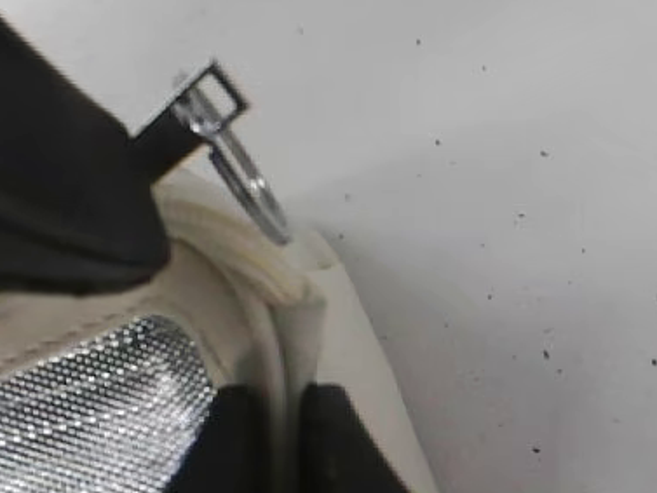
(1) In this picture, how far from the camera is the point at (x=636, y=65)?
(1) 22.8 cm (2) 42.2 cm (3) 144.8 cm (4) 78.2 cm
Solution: (1) 22.8 cm
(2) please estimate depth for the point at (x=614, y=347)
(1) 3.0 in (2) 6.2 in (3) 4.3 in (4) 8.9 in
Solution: (4) 8.9 in
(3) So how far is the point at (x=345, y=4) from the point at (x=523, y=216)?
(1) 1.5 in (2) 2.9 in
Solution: (2) 2.9 in
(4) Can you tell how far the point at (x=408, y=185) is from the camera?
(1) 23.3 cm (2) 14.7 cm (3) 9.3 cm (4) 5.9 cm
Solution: (1) 23.3 cm
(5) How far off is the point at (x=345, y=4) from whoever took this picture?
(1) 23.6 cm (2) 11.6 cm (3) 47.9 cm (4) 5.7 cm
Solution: (1) 23.6 cm
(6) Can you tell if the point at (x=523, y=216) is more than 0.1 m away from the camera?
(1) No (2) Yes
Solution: (2) Yes
